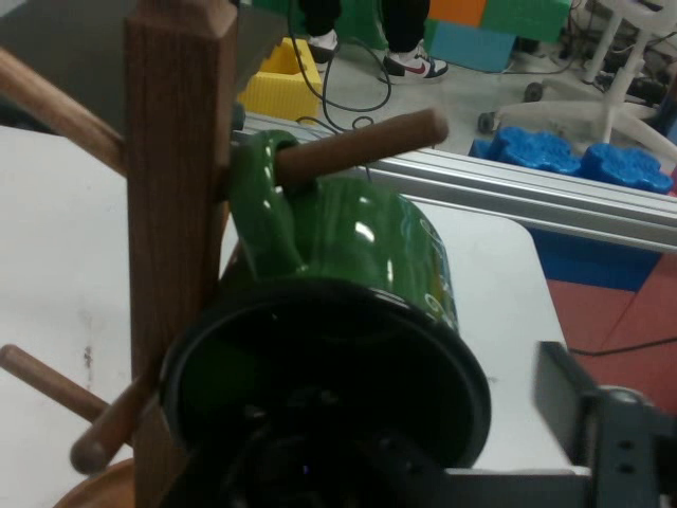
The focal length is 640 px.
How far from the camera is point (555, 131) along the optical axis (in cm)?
227.9

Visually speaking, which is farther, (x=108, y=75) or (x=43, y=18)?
(x=43, y=18)

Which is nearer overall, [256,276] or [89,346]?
[256,276]

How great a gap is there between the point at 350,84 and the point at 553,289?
1.52m

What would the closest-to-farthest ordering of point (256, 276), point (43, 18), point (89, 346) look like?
point (256, 276) < point (89, 346) < point (43, 18)

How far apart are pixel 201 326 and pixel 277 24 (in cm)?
89.4

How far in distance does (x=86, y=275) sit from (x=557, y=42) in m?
2.98

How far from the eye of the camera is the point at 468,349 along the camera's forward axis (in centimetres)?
16.5

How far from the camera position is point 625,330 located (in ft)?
3.69

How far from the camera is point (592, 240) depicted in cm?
97.6

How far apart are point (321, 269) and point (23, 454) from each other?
319mm

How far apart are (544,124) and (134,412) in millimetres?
2266

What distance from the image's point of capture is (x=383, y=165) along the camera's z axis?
842 mm

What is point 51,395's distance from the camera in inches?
9.47

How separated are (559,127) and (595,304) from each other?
4.468 feet

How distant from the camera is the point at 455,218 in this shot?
682 millimetres

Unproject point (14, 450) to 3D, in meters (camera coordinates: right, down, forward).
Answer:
(-0.198, 0.120, 0.394)

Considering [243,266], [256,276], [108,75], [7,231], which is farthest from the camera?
[108,75]

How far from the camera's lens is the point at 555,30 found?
98.43 inches

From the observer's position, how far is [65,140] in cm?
65.5

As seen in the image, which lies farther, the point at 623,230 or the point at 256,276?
the point at 623,230

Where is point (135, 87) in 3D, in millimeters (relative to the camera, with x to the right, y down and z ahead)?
(-47, -39, 151)

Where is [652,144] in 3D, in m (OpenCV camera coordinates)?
(0.981, -0.342, 2.027)
